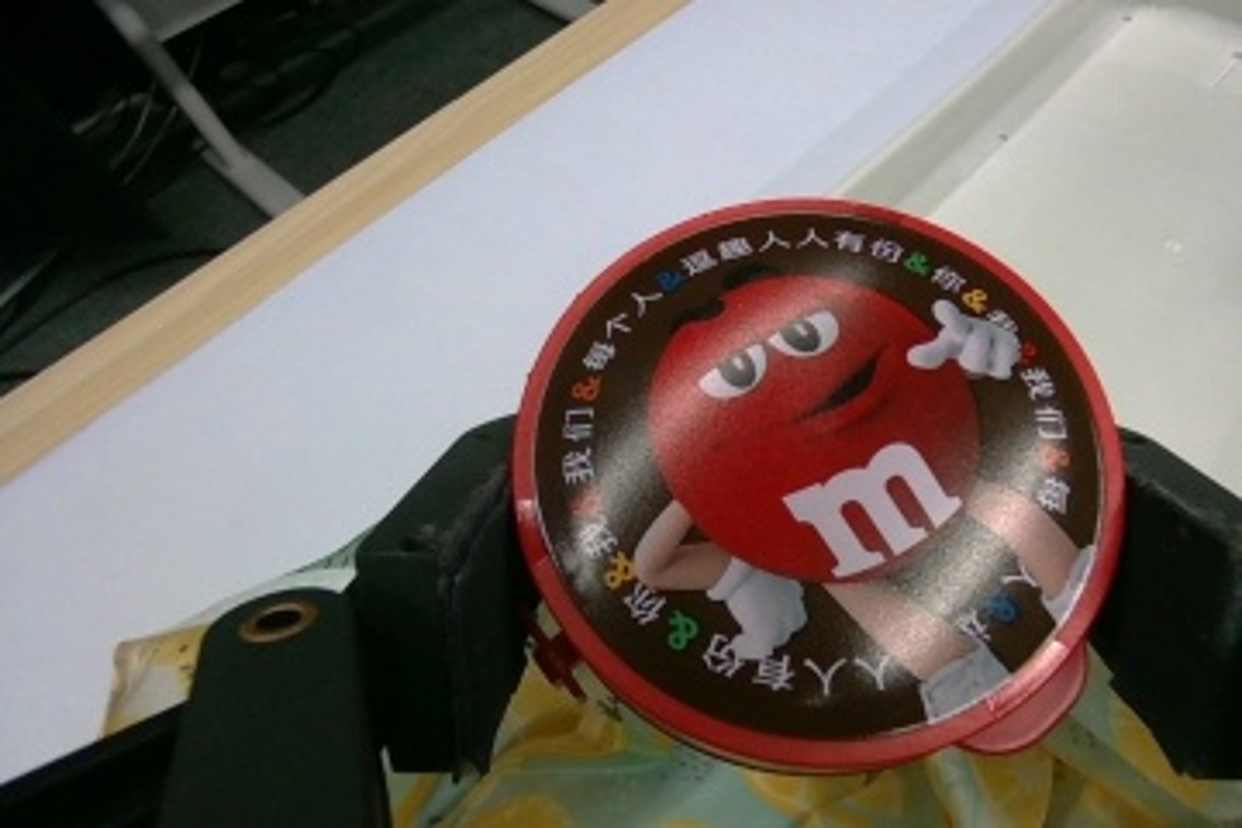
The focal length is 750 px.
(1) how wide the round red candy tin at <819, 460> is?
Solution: 5.6 centimetres
